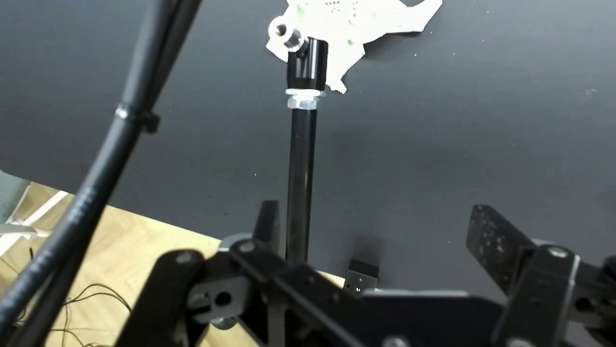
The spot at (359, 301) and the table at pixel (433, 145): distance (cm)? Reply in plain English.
The distance of the spot at (359, 301) from the table at pixel (433, 145) is about 42.4 centimeters.

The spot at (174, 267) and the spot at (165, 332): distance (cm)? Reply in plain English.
The distance of the spot at (174, 267) from the spot at (165, 332) is about 2.6 centimeters.

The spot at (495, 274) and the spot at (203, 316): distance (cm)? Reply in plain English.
The distance of the spot at (495, 274) from the spot at (203, 316) is about 11.0 centimeters.

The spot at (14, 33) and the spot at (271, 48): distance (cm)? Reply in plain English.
The distance of the spot at (14, 33) from the spot at (271, 48) is about 46.2 centimeters.

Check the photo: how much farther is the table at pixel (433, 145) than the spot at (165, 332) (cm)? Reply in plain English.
In this image, the table at pixel (433, 145) is behind the spot at (165, 332) by roughly 39.3 centimeters.

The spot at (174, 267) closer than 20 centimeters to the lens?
Yep.

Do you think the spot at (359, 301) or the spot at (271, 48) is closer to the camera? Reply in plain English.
In the depth comparison of the spot at (359, 301) and the spot at (271, 48), the closer one is the spot at (359, 301).

